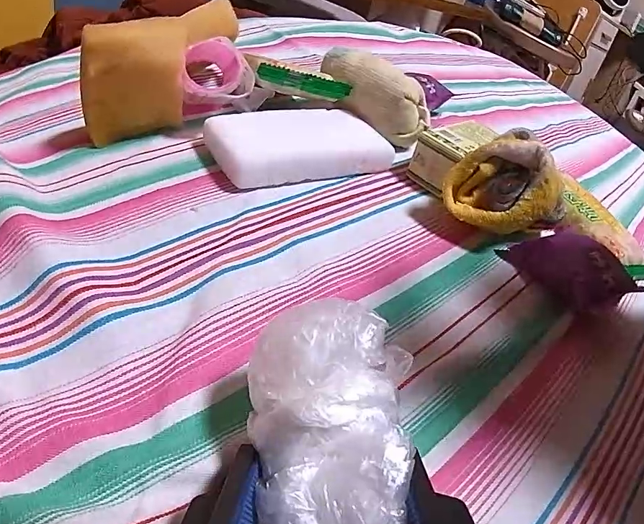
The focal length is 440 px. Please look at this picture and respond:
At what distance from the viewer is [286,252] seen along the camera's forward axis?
0.190 m

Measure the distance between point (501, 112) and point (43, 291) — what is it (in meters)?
0.429

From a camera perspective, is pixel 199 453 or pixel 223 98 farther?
pixel 223 98

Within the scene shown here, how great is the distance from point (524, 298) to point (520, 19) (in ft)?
5.467

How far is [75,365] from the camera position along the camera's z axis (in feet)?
0.415

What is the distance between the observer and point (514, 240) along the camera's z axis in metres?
0.235

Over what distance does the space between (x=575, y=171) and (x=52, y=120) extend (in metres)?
0.418

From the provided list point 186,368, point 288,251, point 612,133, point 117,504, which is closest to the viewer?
point 117,504

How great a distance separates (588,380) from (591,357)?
17 millimetres

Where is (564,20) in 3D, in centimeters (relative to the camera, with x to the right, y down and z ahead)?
(108.9, -117.8, 161.8)

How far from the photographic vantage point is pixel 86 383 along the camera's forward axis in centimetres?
12.3

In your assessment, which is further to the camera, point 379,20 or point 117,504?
point 379,20

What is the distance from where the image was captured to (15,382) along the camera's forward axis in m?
0.116

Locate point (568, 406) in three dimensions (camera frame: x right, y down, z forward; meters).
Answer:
(0.101, 0.056, 0.155)

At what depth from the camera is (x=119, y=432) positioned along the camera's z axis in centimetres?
11.3

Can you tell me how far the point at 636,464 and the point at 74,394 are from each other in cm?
21.8

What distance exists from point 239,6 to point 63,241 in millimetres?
911

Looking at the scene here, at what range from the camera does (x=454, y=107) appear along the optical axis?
38.6 centimetres

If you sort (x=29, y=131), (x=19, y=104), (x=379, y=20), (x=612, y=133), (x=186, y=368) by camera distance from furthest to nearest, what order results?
(x=379, y=20) > (x=612, y=133) > (x=19, y=104) > (x=29, y=131) > (x=186, y=368)

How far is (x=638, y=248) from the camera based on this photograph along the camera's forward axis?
0.777 ft

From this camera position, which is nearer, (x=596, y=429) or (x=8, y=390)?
(x=8, y=390)

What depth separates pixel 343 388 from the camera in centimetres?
10.1

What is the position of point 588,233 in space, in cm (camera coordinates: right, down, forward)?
(16.0, -2.3, 23.4)
